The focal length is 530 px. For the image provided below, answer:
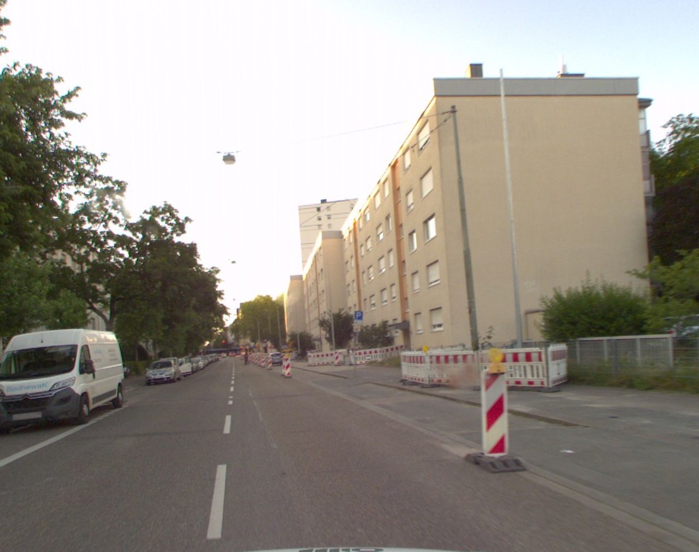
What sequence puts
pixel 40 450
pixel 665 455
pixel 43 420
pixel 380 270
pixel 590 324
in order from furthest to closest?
pixel 380 270, pixel 590 324, pixel 43 420, pixel 40 450, pixel 665 455

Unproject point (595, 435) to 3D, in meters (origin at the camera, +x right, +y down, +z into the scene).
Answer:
(3.59, 2.31, 7.63)

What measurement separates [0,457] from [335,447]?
5658 millimetres

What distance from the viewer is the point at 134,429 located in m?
10.9

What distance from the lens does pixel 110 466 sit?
23.5ft

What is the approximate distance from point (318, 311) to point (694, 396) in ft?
227

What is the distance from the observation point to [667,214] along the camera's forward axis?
3120 cm

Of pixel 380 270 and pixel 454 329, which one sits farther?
pixel 380 270

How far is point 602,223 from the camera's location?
1256 inches

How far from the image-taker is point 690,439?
6.81 m

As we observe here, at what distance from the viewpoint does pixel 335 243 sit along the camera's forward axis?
67.8m

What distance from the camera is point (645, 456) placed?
625 centimetres

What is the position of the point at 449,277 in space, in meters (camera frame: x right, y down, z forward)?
(5.58, 0.18, 30.11)

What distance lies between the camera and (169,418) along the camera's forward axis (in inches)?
499

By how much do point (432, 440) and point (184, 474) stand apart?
12.6 feet

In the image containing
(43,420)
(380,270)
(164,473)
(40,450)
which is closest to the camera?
(164,473)

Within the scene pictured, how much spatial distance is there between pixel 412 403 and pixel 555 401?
3.48m

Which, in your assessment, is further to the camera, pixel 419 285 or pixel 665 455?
pixel 419 285

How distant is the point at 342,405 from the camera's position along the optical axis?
1401 centimetres

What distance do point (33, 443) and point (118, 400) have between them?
20.7 feet

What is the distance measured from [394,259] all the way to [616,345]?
2670 centimetres

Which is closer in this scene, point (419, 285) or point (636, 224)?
point (636, 224)

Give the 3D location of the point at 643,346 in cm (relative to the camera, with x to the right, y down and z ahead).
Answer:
(764, 185, 1393)
